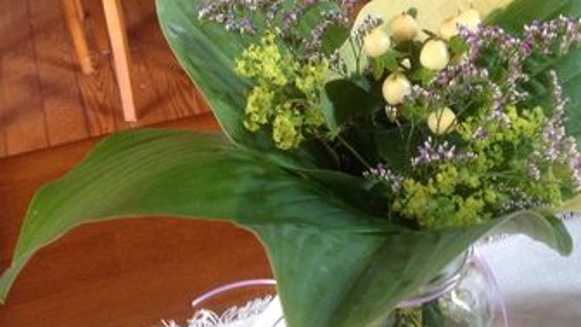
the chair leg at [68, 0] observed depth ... 292.8 centimeters.
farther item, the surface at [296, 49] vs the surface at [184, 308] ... The surface at [184, 308].
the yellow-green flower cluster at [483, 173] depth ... 80.5 centimeters.
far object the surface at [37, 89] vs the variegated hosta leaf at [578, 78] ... The surface at [37, 89].
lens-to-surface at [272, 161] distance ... 82.8 centimeters.
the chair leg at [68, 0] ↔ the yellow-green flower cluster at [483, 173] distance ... 229.9 centimeters.
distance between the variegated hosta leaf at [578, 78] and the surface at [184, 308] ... 44.1 centimeters.
